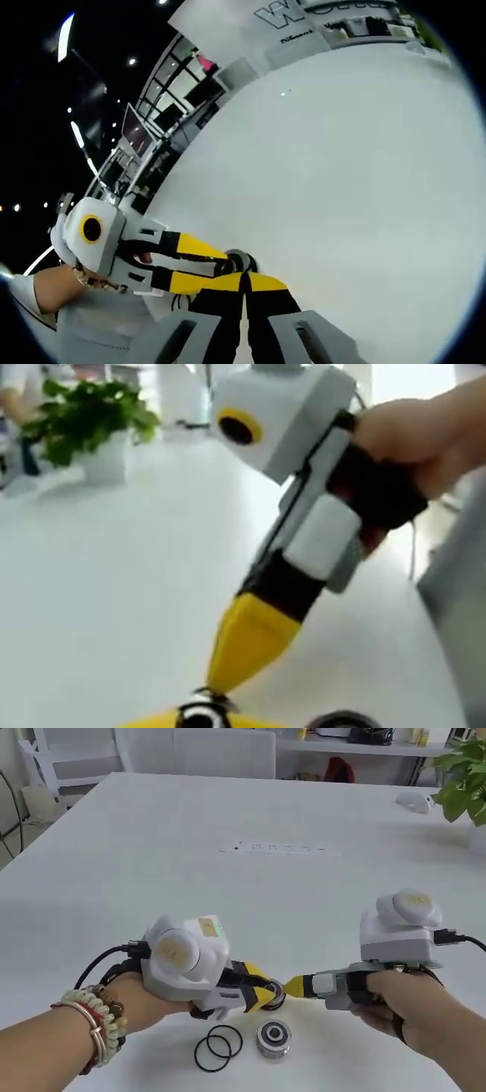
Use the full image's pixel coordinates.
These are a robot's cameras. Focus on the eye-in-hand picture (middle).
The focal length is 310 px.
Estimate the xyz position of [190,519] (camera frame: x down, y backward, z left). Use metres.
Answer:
(-0.037, -0.419, 0.072)

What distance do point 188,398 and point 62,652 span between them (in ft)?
16.459

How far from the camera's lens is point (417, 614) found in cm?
21.3

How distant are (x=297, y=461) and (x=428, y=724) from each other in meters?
0.163

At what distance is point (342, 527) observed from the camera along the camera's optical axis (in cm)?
11.8

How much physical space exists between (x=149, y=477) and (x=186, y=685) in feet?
2.133

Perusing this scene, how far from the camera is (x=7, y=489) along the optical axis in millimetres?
763

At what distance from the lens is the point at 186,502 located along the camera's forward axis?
0.496 metres

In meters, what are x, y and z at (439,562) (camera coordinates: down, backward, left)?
(0.011, -0.249, -0.187)

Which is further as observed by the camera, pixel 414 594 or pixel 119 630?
pixel 414 594

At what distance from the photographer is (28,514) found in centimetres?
51.3

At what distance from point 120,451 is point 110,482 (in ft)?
0.280

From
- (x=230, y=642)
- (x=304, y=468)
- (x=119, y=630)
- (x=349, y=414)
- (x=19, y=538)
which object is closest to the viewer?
(x=230, y=642)

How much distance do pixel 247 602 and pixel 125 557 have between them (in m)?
0.232

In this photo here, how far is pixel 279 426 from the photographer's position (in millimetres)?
147

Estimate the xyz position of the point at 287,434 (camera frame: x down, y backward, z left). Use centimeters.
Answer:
(-5.7, -14.9, -2.4)

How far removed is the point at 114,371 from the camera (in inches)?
126.35

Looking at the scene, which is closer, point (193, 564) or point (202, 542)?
point (193, 564)

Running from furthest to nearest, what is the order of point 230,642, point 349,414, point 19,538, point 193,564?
point 19,538 > point 193,564 > point 349,414 > point 230,642

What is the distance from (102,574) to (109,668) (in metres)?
0.135

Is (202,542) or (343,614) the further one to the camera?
(202,542)

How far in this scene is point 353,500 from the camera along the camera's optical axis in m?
0.134

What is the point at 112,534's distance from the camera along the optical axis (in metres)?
0.376
